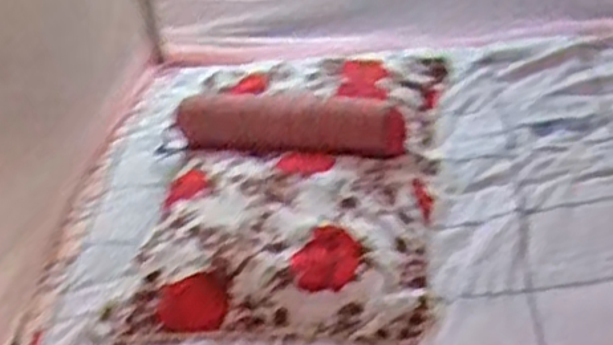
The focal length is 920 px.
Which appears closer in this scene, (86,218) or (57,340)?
(57,340)

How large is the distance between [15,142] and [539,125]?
3.061 feet

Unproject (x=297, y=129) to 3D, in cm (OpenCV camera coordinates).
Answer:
(-1.2, -6.0, 128.7)

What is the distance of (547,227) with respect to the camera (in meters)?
1.156

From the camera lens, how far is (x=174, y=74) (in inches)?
67.48

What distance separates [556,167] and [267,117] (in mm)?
412

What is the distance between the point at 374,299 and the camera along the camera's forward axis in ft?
3.471

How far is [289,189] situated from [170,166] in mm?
269

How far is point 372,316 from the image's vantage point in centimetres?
104.9

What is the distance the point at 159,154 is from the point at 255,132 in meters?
0.170

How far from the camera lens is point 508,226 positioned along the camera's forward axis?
1163 millimetres

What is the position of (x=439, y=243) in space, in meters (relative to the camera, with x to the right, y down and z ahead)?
(0.168, 0.090, 1.165)

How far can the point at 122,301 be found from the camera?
110.8cm

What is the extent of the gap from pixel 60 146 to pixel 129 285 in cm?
63.5

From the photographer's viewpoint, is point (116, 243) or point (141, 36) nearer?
point (116, 243)

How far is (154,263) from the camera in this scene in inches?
45.27

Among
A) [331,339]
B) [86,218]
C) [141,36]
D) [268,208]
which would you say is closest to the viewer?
[331,339]

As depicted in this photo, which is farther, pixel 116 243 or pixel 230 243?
pixel 116 243

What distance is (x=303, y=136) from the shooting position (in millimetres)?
1287

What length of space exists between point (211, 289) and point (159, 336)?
3.30 inches

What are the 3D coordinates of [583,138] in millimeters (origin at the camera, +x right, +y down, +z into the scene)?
(406, -50, 1359)

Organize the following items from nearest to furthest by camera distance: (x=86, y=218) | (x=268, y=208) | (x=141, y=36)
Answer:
(x=268, y=208) → (x=86, y=218) → (x=141, y=36)

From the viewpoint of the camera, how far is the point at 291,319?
107.0 cm
